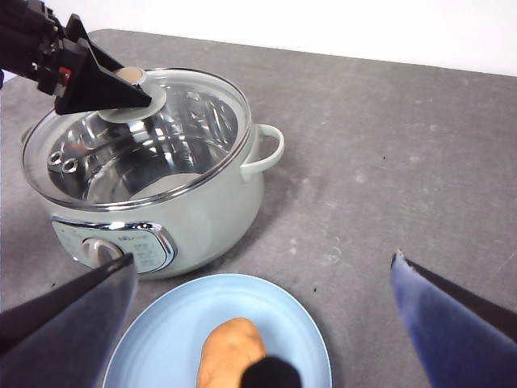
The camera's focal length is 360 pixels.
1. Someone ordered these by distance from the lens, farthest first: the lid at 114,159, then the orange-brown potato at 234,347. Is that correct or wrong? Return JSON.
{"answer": "correct"}
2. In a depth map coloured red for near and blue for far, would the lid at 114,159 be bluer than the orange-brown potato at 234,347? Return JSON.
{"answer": "yes"}
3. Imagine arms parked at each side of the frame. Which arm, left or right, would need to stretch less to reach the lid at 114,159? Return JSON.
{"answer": "left"}
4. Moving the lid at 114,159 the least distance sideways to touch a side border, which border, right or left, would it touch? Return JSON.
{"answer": "left"}
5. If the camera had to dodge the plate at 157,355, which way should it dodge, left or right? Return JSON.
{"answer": "right"}
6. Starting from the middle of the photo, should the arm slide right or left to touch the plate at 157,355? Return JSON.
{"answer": "left"}
